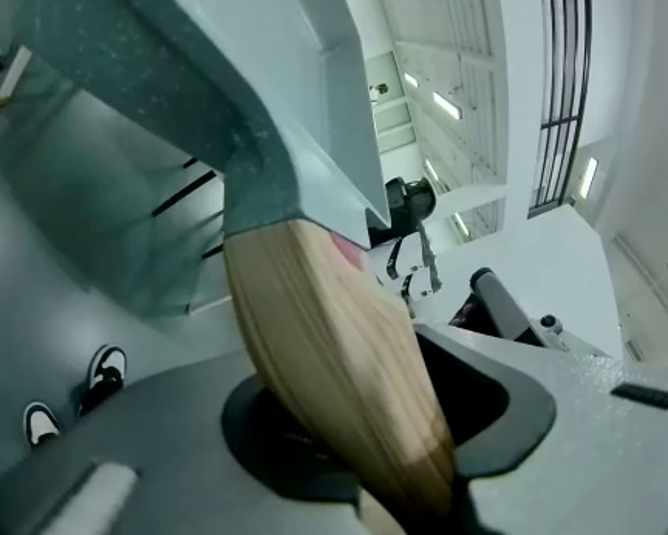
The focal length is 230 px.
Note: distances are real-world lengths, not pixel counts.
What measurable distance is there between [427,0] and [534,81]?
8.646 ft

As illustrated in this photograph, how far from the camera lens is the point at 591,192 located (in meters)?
2.993

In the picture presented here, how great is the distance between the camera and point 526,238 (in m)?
2.711

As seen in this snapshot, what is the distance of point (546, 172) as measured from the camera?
2.255 m

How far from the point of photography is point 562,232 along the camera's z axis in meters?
2.437

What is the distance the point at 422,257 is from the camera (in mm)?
2198

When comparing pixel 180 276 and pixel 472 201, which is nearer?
pixel 180 276

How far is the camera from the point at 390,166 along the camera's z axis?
5.410m

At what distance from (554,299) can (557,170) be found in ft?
6.320

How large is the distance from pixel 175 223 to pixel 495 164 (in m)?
3.815

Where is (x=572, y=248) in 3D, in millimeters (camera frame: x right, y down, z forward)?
(3357, -96, 2264)

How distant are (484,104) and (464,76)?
1.913ft

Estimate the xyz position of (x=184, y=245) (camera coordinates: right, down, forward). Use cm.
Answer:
(-62.3, -7.0, 94.2)

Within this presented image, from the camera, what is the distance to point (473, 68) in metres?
1.986

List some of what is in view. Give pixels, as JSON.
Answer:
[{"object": "pan", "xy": [177, 25]}, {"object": "handle", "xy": [337, 340]}]

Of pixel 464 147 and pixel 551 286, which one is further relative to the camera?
pixel 464 147

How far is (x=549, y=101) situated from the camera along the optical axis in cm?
147.4

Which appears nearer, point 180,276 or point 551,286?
point 180,276
